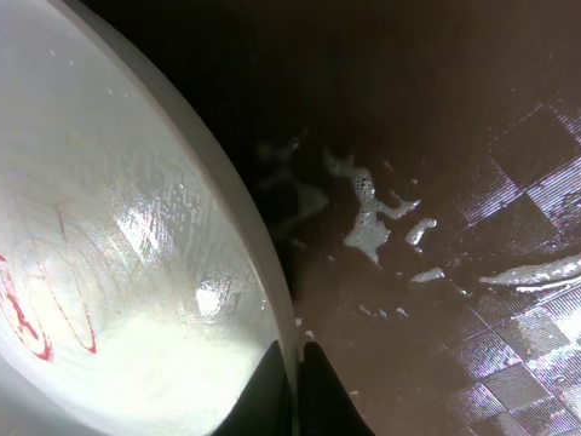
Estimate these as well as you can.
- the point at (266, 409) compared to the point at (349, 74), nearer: the point at (266, 409)
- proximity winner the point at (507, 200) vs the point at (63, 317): the point at (507, 200)
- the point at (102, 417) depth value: 6 inches
